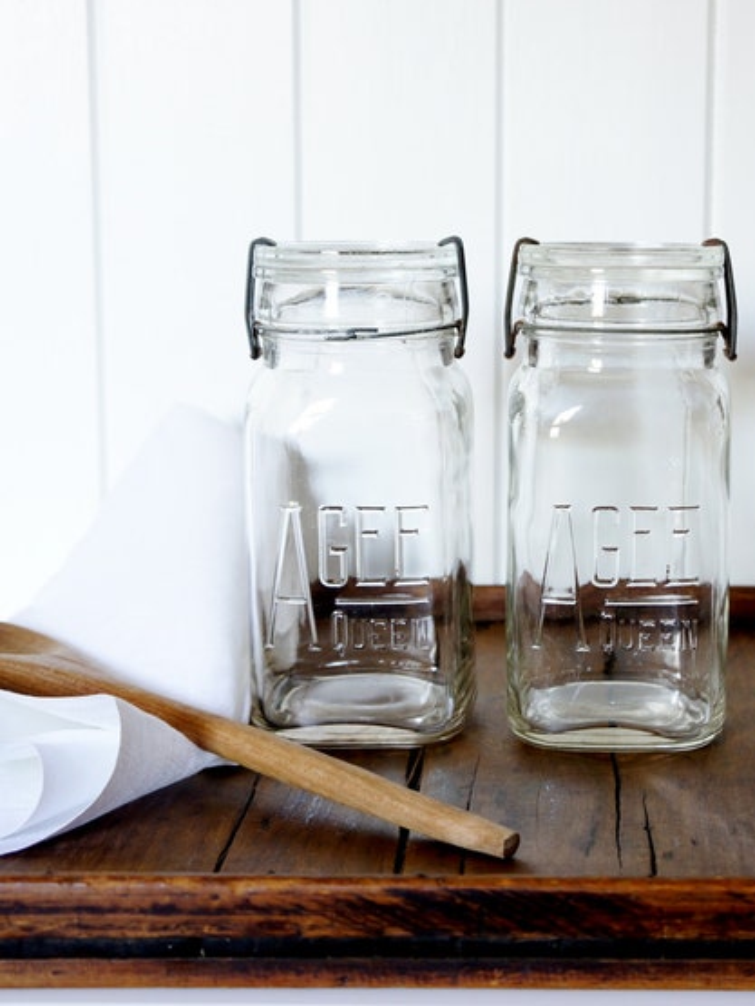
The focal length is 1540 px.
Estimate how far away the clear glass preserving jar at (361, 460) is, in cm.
81.2
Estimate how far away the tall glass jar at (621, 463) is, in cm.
81.4
